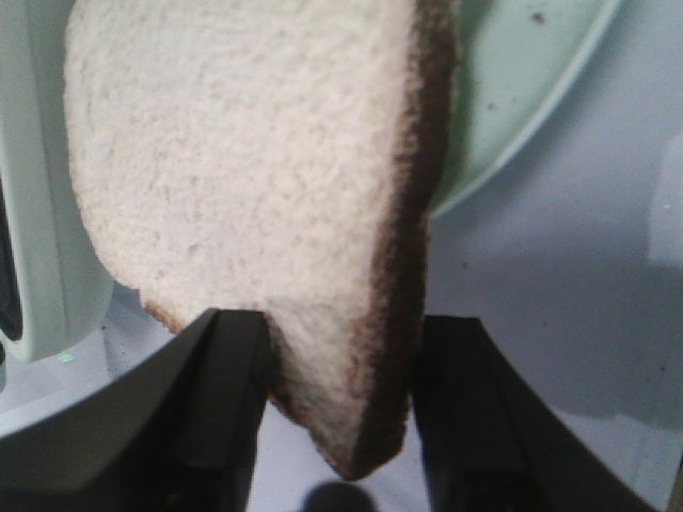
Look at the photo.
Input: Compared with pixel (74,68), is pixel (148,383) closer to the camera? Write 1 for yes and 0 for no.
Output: 1
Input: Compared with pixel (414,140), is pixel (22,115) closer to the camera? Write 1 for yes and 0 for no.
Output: 0
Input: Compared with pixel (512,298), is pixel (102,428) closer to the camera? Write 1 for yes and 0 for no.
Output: 1
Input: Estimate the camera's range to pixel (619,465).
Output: 0.117 m
